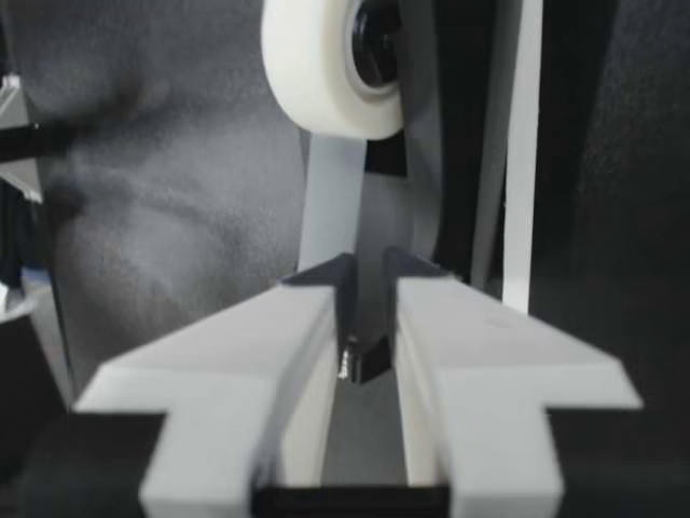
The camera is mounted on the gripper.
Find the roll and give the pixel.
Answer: (333, 65)
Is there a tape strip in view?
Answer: Yes
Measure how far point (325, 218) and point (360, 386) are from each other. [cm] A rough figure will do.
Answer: 11
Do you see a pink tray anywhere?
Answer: No
